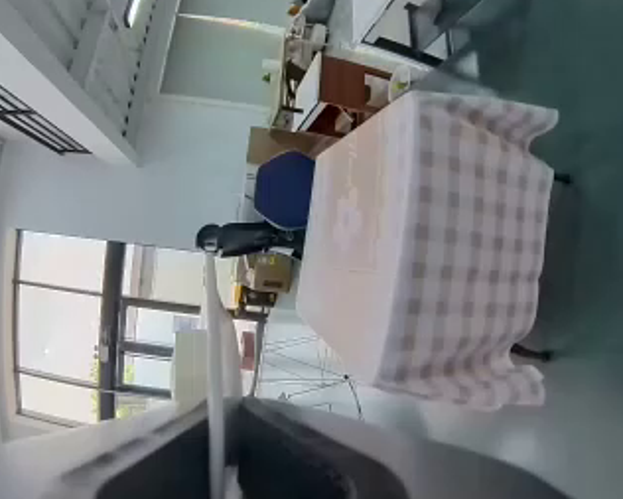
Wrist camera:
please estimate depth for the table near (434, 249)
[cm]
59.0 cm
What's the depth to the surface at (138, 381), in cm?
402.6 cm
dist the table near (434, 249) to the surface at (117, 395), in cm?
522.2 cm
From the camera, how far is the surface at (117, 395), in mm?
3853 mm
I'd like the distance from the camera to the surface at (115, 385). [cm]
387.5 cm
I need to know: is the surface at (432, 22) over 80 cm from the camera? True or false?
True
